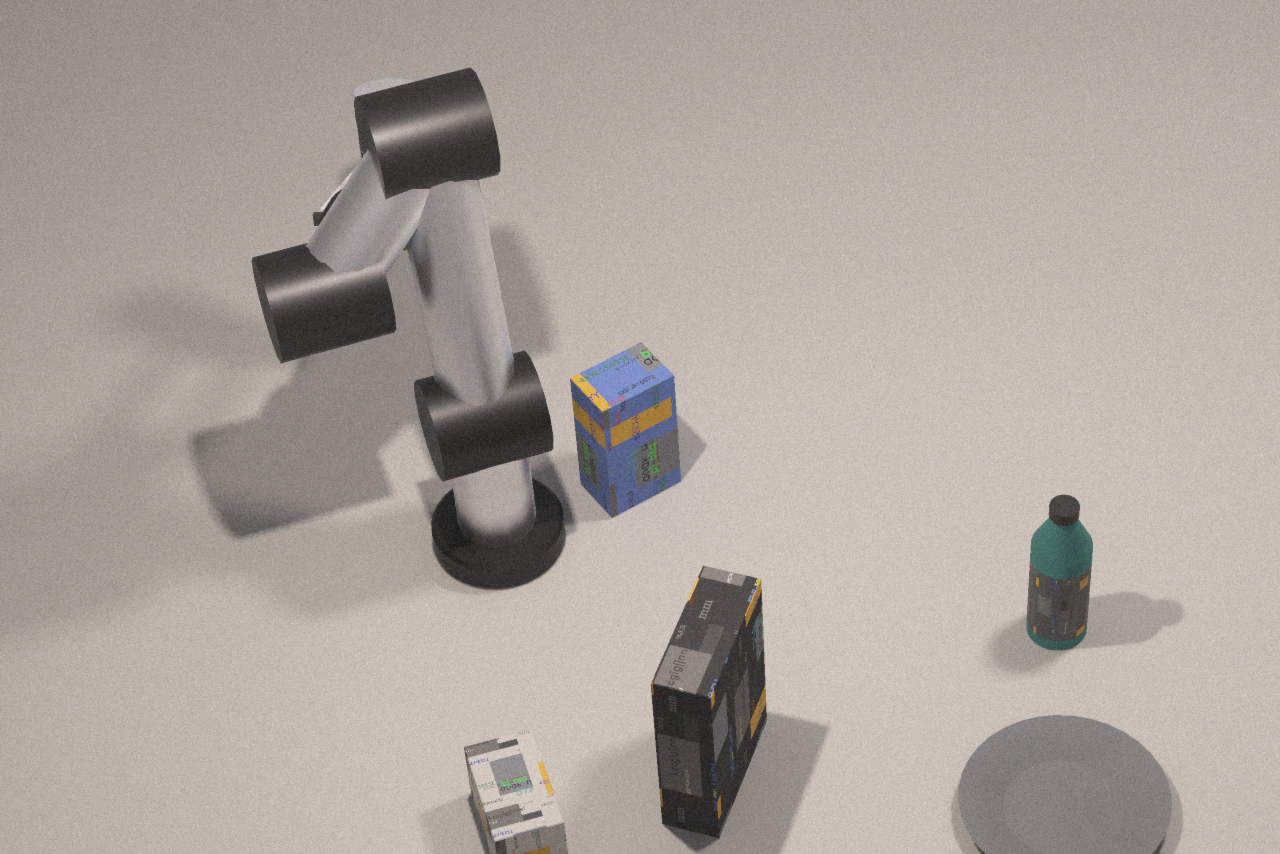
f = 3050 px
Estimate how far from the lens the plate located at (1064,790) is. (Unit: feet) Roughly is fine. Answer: 10
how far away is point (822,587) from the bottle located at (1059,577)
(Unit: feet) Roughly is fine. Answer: 1
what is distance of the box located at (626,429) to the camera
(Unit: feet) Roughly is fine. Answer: 10
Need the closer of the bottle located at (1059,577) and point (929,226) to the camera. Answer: bottle located at (1059,577)
